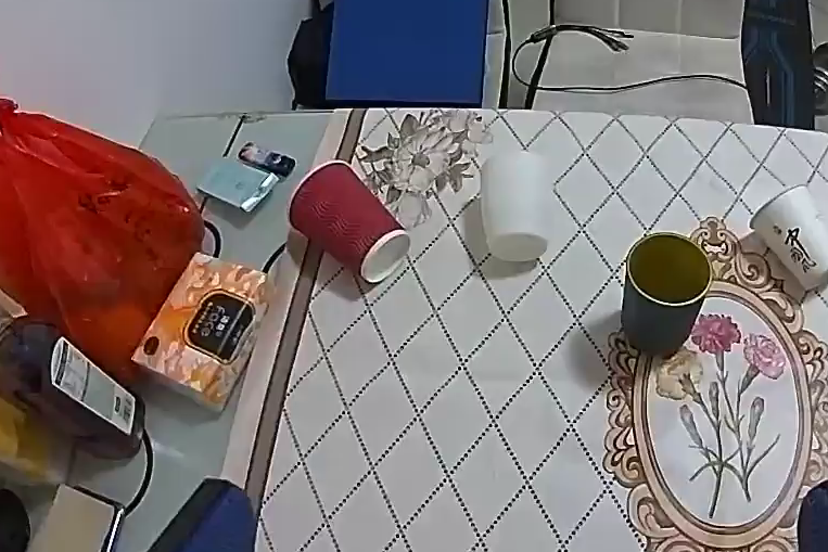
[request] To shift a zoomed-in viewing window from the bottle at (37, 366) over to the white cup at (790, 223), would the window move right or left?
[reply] Right
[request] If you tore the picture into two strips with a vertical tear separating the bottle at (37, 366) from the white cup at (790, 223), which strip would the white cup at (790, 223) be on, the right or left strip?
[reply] Right
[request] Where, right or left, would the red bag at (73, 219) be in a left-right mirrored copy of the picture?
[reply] Right
